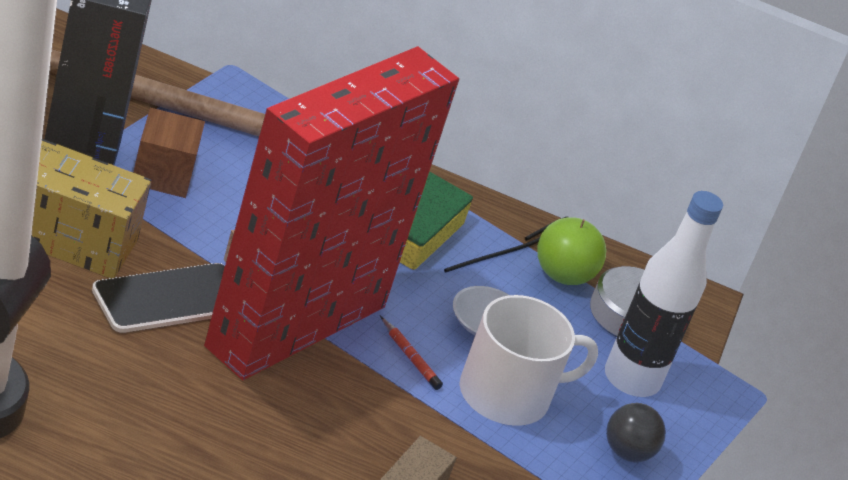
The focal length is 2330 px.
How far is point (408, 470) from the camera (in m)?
2.105
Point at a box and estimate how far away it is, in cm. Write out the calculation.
Location: (87, 209)
Opposite edges: (63, 260), (100, 161)
Span in pixels = √((100 - 63)² + (260 - 161)²) = 106 px
Physical span ≈ 10.2 cm
Distance from the camera = focal length × physical span / span in pixels = 2330 × 10.2 / 106 = 224.2 cm
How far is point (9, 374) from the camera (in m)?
2.062
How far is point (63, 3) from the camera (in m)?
2.990
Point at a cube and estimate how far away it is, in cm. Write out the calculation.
Location: (168, 151)
Opposite edges: (158, 190), (176, 114)
Span in pixels = √((176 - 158)² + (190 - 114)²) = 78 px
Physical span ≈ 7.9 cm
Distance from the camera = focal length × physical span / span in pixels = 2330 × 7.9 / 78 = 236.0 cm
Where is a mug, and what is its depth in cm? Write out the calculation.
Location: (512, 375)
Opposite edges: (477, 410), (560, 312)
Span in pixels = √((560 - 477)² + (410 - 312)²) = 128 px
Physical span ≈ 12.4 cm
Distance from the camera = focal length × physical span / span in pixels = 2330 × 12.4 / 128 = 225.7 cm
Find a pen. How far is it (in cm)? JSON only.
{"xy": [413, 355], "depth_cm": 225.4}
